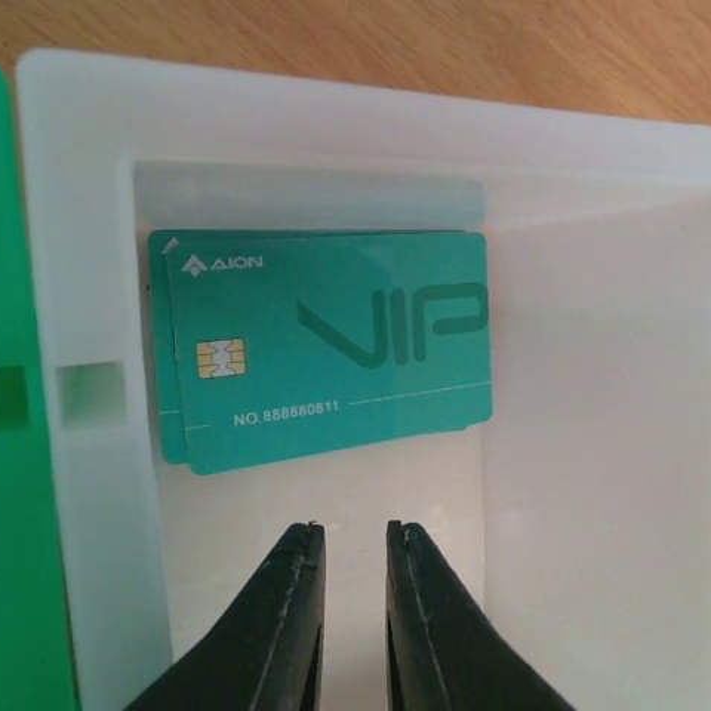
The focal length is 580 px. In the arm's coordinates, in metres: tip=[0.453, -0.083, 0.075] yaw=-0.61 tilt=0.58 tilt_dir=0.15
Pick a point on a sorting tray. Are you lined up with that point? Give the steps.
Sorting tray: at (624, 445)
Where the gripper would land: (264, 473)
Error right in the image ~ 0.071 m
Error up in the image ~ 0.010 m
Image right, in the arm's axes = (cos(yaw), sin(yaw)) = (cos(-0.61), sin(-0.61)) = (0.820, -0.573)
Image up, in the arm's axes = (-sin(yaw), cos(yaw)) = (0.573, 0.820)
Move = error right * image right + error up * image up = 0.071 * (0.820, -0.573) + 0.010 * (0.573, 0.820) = (0.064, -0.032) m
Goal = tip + move = (0.453, -0.083) + (0.064, -0.032) = (0.517, -0.115) m
Distance to move = sqrt(0.064**2 + (-0.032)**2) = 0.072 m
Lined up (within 0.02 m)? 0.072 >= 0.02, so no
